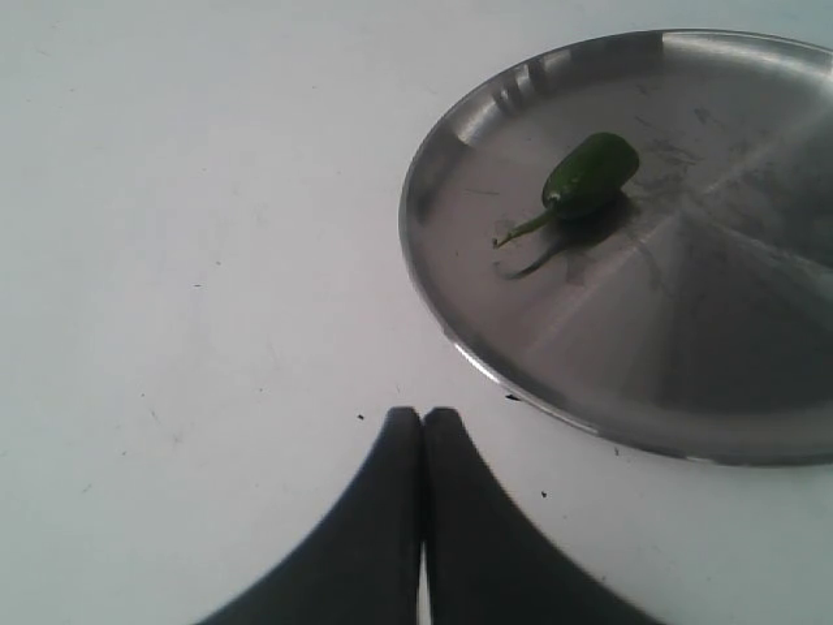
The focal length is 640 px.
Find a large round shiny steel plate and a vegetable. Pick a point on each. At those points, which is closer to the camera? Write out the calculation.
Large round shiny steel plate: at (667, 326), depth: about 25.4 cm
Vegetable: at (591, 175), depth: about 28.7 cm
Comparison: 25.4 < 28.7
Closer: large round shiny steel plate
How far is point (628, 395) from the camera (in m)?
0.236
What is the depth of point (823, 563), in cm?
19.2
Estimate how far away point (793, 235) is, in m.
0.275
